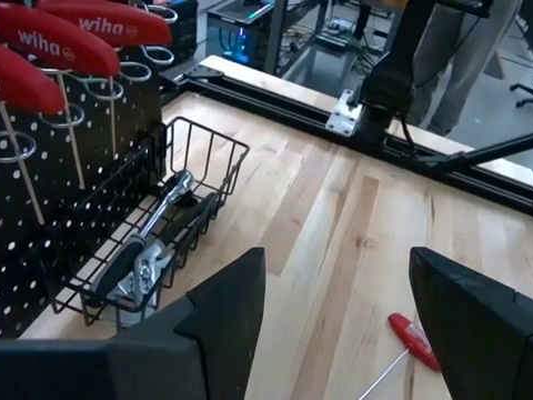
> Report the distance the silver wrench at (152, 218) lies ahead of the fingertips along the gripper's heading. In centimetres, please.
The silver wrench at (152, 218) is 28.2 centimeters ahead.
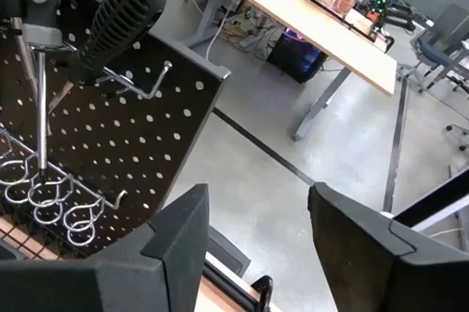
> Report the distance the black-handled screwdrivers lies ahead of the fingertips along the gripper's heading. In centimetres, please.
The black-handled screwdrivers is 7.7 centimeters ahead.
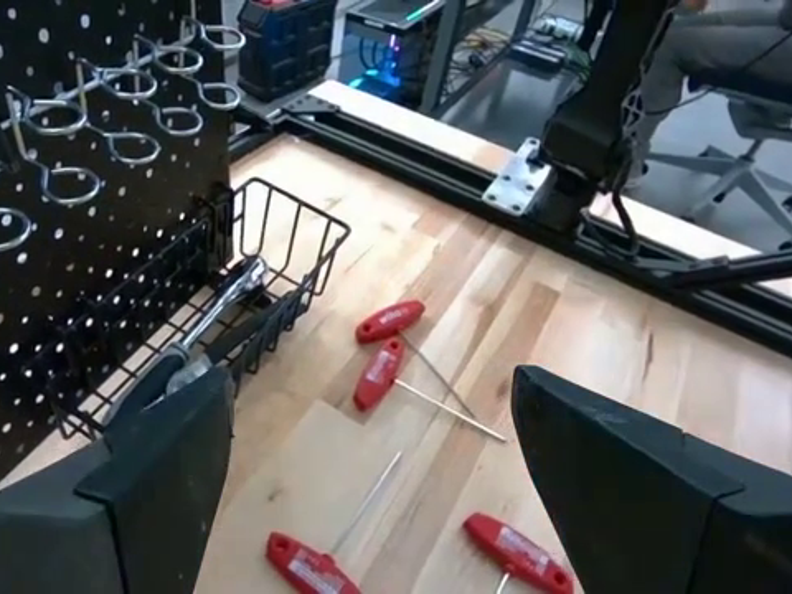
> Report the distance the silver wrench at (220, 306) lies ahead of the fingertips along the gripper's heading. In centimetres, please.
The silver wrench at (220, 306) is 32.7 centimeters ahead.
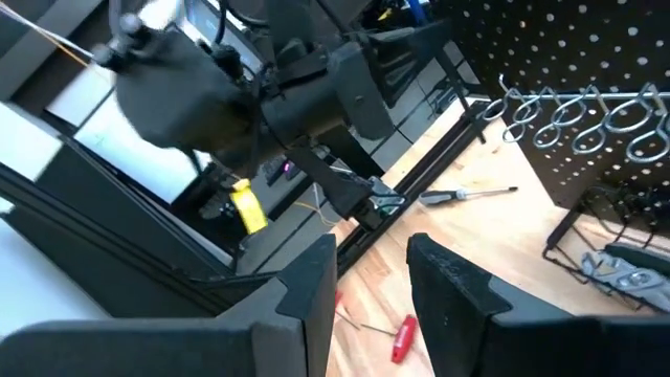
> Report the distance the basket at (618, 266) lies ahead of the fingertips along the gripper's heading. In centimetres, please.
The basket at (618, 266) is 22.3 centimeters ahead.
